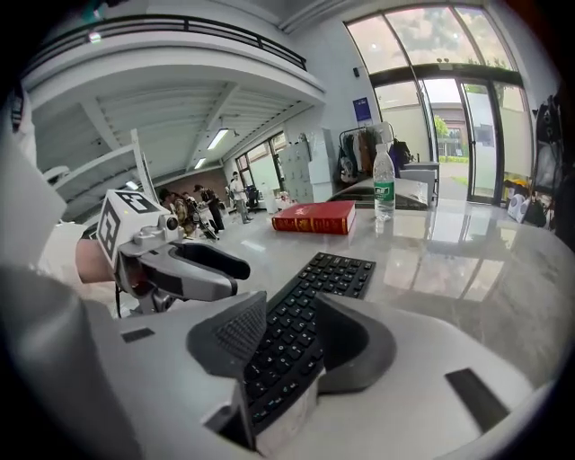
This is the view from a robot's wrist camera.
red book in view: True.
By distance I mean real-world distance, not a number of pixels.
distance pixel (300, 255) to pixel (376, 136): 2.71 meters.
pixel (198, 125) → pixel (350, 143) length: 3.32 meters.
